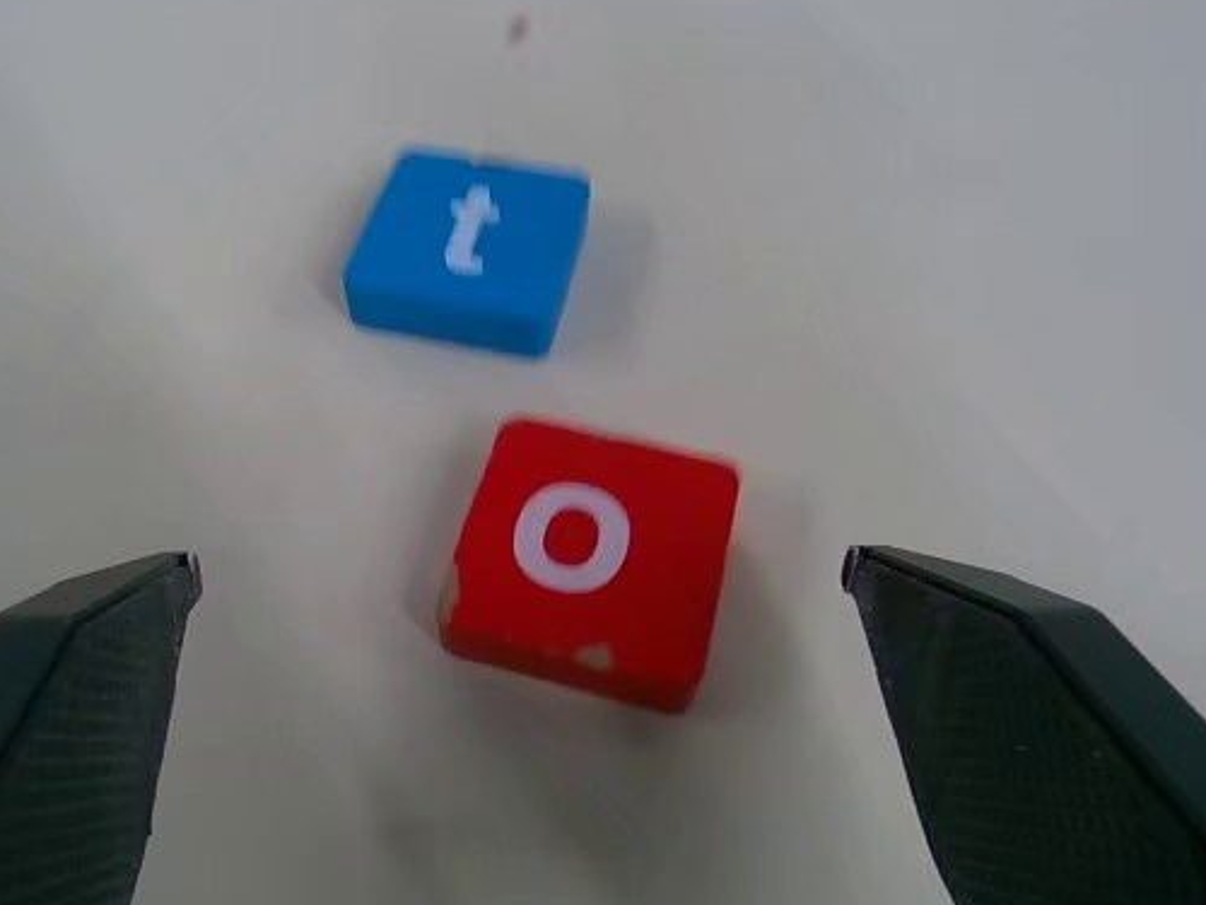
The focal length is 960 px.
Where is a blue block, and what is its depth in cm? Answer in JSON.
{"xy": [469, 247], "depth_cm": 13.7}
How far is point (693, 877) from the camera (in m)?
0.10
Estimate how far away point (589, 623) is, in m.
0.11
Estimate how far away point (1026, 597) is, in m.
0.08
